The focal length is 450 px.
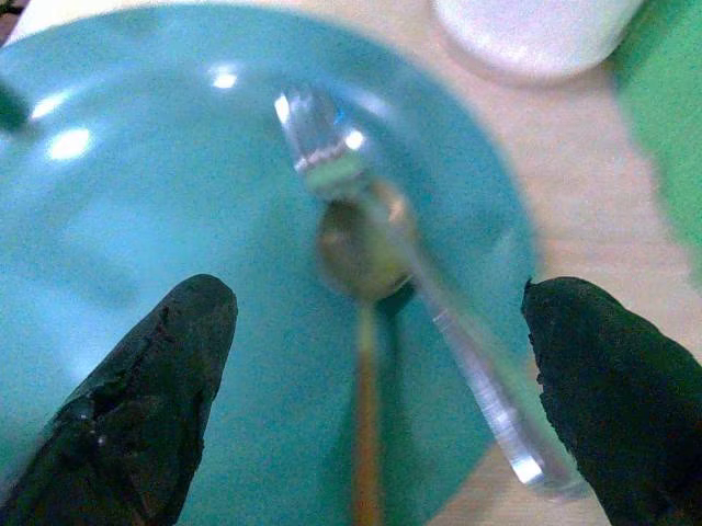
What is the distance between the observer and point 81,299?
5.83 inches

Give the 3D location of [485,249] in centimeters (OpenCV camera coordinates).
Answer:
(4.4, -0.3, 14.4)

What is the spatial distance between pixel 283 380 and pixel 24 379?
77 millimetres

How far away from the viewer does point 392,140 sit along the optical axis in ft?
0.58

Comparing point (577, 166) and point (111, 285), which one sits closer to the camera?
point (111, 285)

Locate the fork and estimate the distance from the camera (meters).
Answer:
(329, 141), 0.179 meters

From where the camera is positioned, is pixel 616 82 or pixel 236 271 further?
pixel 616 82

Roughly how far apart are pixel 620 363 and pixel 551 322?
19 millimetres

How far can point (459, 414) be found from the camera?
120 millimetres

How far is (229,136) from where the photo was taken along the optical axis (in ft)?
0.60

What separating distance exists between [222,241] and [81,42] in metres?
0.10

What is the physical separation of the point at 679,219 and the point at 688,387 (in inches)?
6.25

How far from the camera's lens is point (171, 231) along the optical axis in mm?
162

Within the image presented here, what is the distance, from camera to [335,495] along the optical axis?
0.372ft

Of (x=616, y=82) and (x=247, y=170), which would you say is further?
(x=616, y=82)

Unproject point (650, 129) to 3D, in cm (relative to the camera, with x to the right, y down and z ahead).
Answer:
(14.2, -6.1, 20.7)

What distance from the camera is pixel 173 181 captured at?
6.82 inches

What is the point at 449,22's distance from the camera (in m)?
0.23
